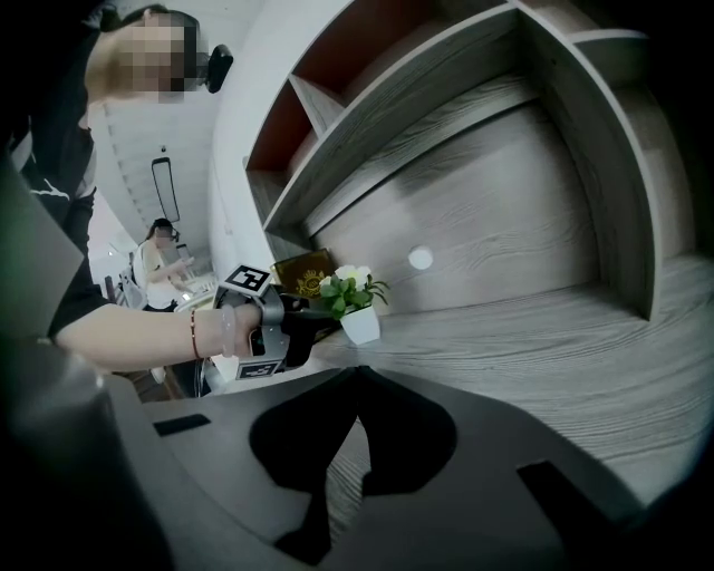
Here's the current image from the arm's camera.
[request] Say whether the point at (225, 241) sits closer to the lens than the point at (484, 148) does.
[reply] no
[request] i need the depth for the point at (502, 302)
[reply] approx. 22.7cm
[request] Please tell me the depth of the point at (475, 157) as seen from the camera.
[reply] approx. 18.9cm
